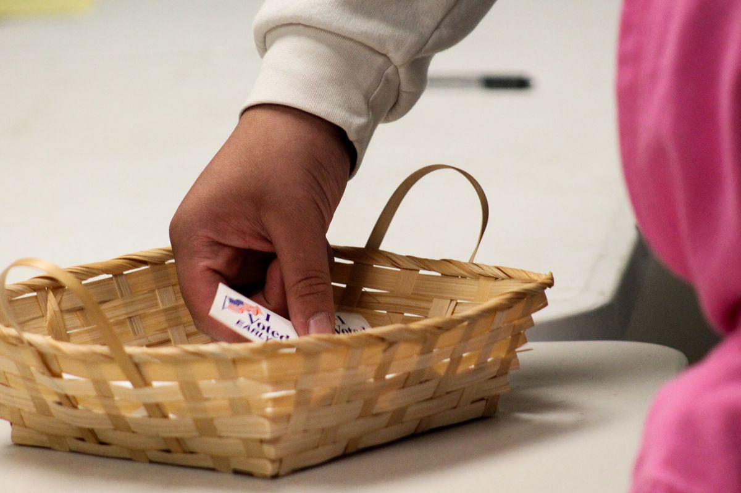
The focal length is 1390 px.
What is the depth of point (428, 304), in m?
0.929
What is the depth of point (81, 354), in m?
0.740
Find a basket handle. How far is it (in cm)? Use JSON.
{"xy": [402, 194], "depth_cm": 95.4}
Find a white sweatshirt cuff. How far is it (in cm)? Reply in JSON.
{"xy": [326, 79], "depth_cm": 90.9}
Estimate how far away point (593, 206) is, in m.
1.300
